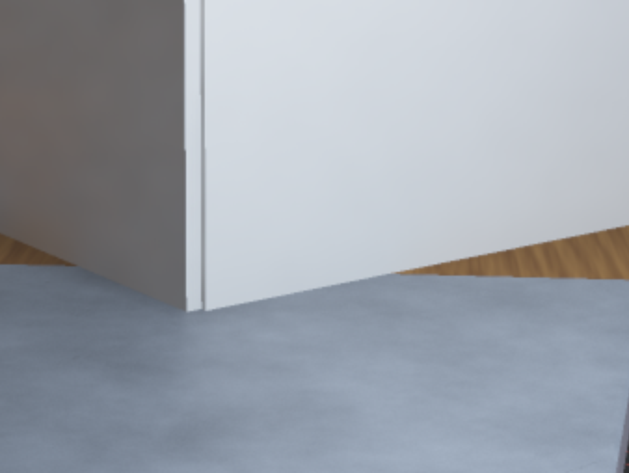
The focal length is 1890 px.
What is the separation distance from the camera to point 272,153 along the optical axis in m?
0.872

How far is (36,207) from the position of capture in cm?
96.4

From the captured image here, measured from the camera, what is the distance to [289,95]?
872 millimetres

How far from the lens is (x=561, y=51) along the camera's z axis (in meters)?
0.974

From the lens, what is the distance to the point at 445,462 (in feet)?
2.264

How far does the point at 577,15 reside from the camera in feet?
3.201

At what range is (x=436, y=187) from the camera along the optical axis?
3.083 feet

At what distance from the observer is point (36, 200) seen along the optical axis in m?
0.963
